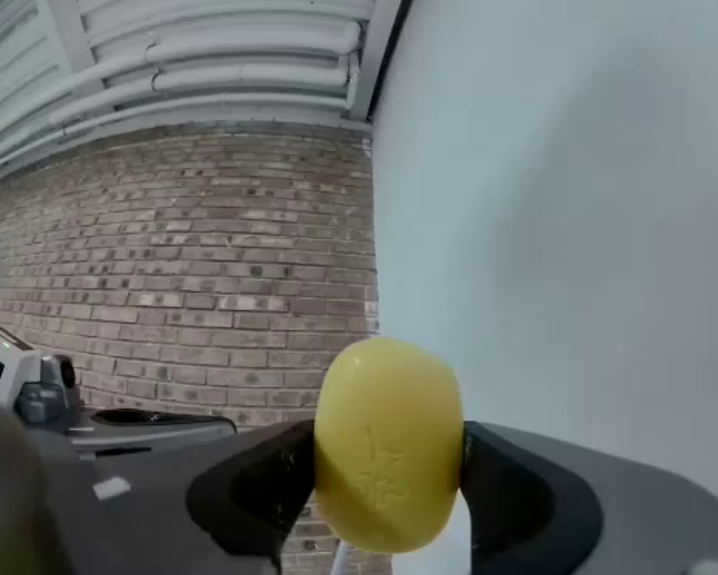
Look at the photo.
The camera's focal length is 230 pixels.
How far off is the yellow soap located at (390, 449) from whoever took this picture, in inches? Roughly 2.6 in
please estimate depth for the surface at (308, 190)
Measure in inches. Roughly 37.0 in
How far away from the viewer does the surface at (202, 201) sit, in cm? Roughly 84.7 cm
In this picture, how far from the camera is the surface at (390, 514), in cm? Roughly 6.1 cm
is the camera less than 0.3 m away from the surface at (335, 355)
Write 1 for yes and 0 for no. 0
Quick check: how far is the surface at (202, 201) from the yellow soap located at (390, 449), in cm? Roughly 108.4 cm
